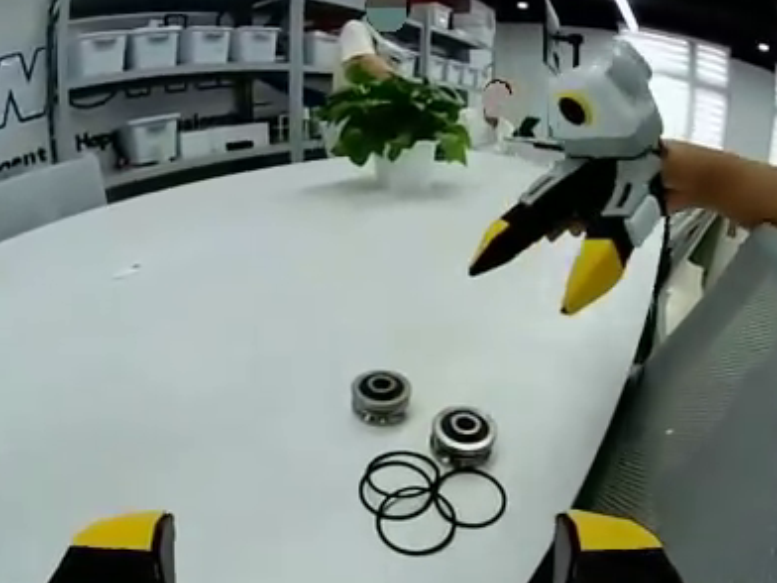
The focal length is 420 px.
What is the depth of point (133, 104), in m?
2.039
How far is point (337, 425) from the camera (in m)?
0.283
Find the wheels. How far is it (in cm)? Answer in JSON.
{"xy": [381, 397], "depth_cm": 28.0}
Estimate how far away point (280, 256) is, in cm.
55.7
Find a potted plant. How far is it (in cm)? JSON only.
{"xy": [391, 117], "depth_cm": 83.9}
